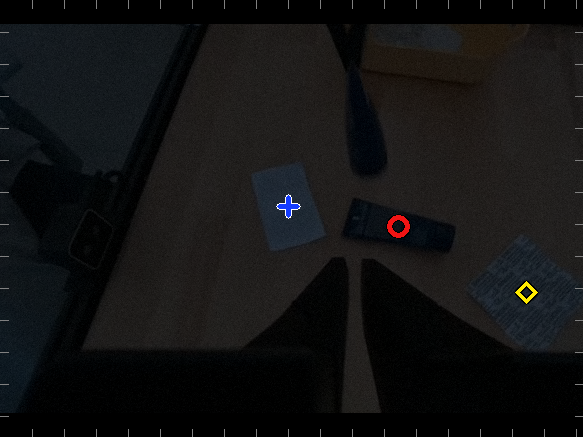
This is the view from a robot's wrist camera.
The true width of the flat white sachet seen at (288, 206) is 5.6 centimetres.
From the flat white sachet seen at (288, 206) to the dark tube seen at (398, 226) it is 11.1 centimetres.
